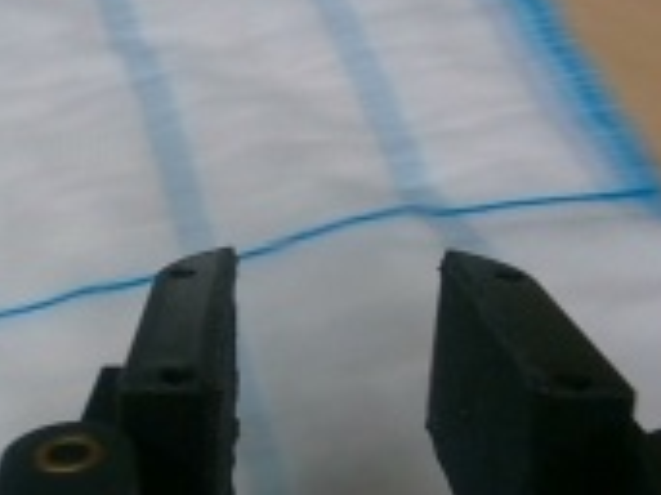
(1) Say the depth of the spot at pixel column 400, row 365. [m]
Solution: 0.149
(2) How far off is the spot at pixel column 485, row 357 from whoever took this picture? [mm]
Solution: 86
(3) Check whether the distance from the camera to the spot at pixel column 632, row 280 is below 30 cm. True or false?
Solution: true
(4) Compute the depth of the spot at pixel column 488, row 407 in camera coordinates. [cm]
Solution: 8.5
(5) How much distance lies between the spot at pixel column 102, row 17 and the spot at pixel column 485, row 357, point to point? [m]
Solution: 0.143
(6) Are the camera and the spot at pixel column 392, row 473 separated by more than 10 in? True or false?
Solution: false
